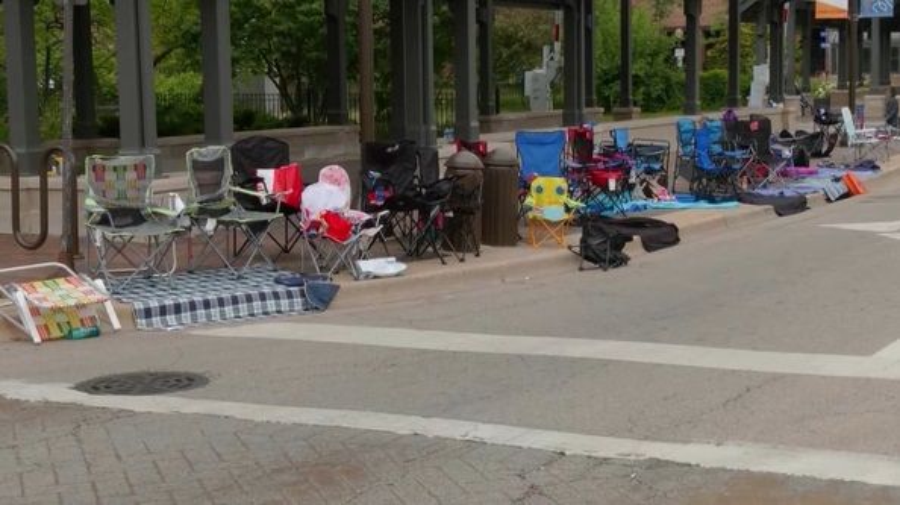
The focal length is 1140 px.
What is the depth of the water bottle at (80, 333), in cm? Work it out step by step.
Endpoints: (65, 335), (100, 331)
True size ≈ 26.9 cm
Size in pixels = √((100 − 65)² + (335 − 331)²) = 35 px
Depth = focal length × true size ÷ size in pixels = 1140 × 26.9 ÷ 35 = 876.2 cm
